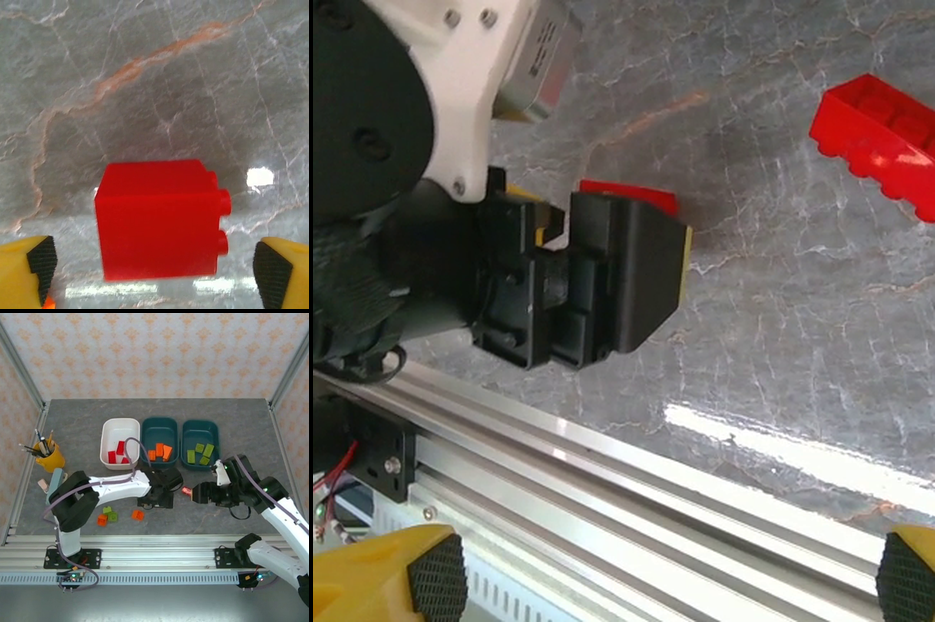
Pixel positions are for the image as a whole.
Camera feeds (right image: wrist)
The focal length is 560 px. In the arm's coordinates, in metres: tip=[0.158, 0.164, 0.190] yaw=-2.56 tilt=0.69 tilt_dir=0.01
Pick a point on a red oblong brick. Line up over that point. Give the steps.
Red oblong brick: at (906, 143)
Where the gripper would land: (907, 385)
Gap right in the image ≈ 0.004 m
Gap up in the image ≈ 0.093 m
Image right, in the arm's axes = (cos(yaw), sin(yaw)) = (cos(-2.56), sin(-2.56)) = (-0.836, -0.549)
Image up, in the arm's axes = (-sin(yaw), cos(yaw)) = (0.549, -0.836)
Move = gap right * image right + gap up * image up = 0.004 * (-0.836, -0.549) + 0.093 * (0.549, -0.836) = (0.048, -0.080) m
Target = tip + move = (0.158, 0.164) + (0.048, -0.080) = (0.206, 0.084) m
Distance to move = sqrt(0.048^2 + (-0.080)^2) = 0.093 m
Already lined up (within 0.02 m)? 0.093 >= 0.02, so no
